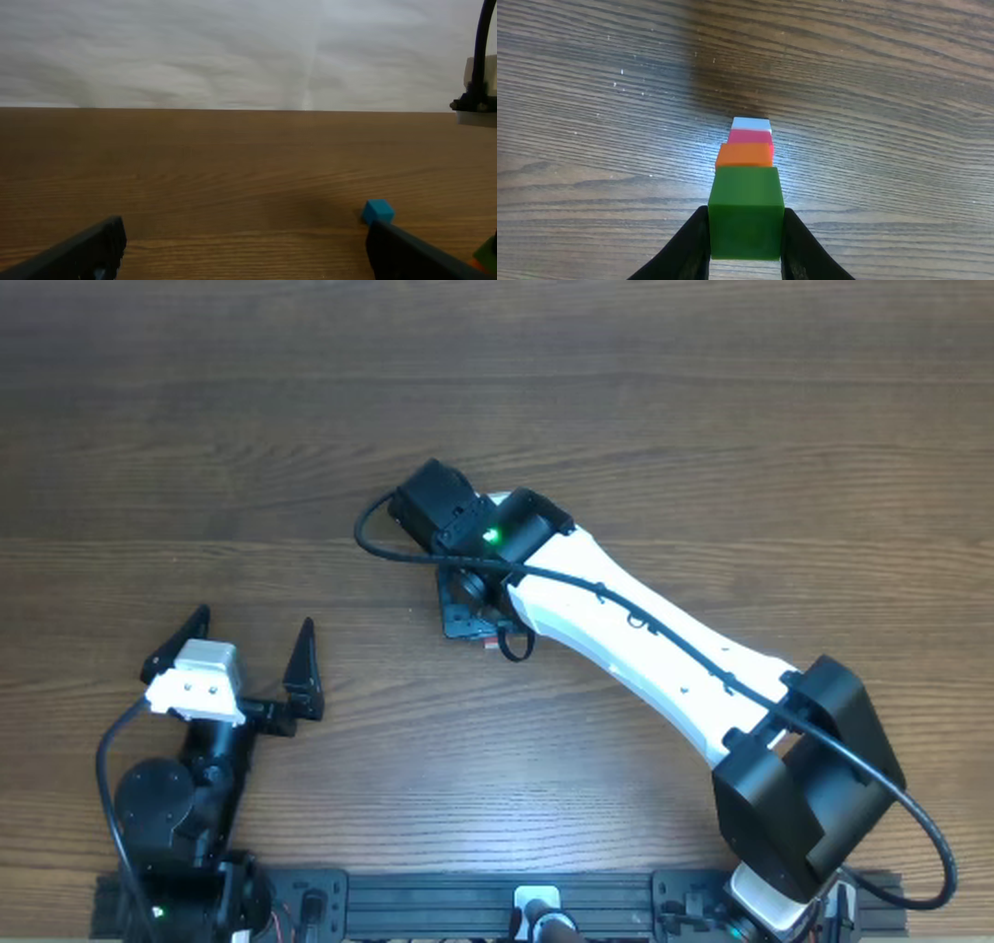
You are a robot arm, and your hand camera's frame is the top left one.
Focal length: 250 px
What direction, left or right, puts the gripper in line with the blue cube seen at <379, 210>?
Right for the blue cube seen at <379, 210>.
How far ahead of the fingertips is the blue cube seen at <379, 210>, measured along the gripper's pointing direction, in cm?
Looks like 19.0 cm.
